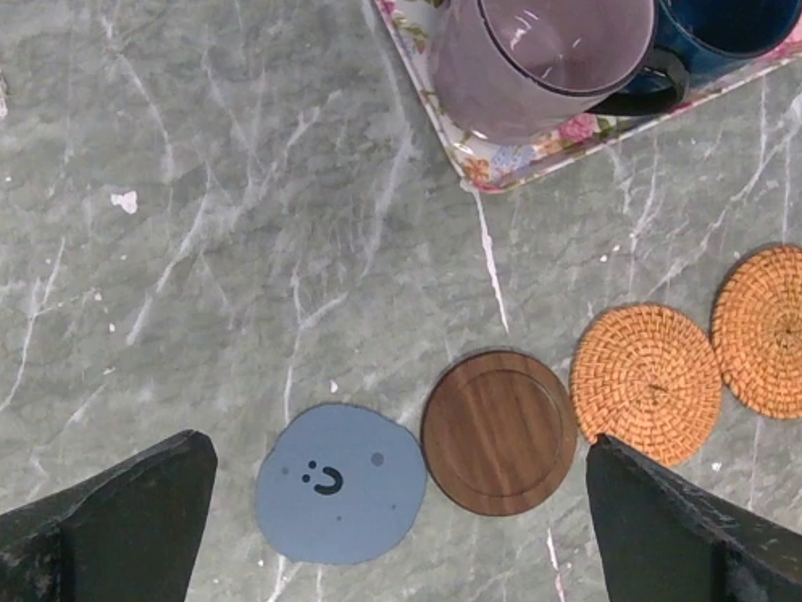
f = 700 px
1. gripper axis vs the mauve-grey mug located at [543, 47]: inside 1.4 inches? Answer yes or no.
no
2. How far is the ringed dark wooden coaster located at [499, 426] from the end effector fingertips, in inches? Use a full sentence.
The gap between the jaw tips and the ringed dark wooden coaster located at [499, 426] is about 9.3 inches.
3. On which side, left or right, of the fingers is the smooth light-blue coaster located at [342, 470]? Use a full sentence.
In the photo, the smooth light-blue coaster located at [342, 470] is found to the left of the gripper.
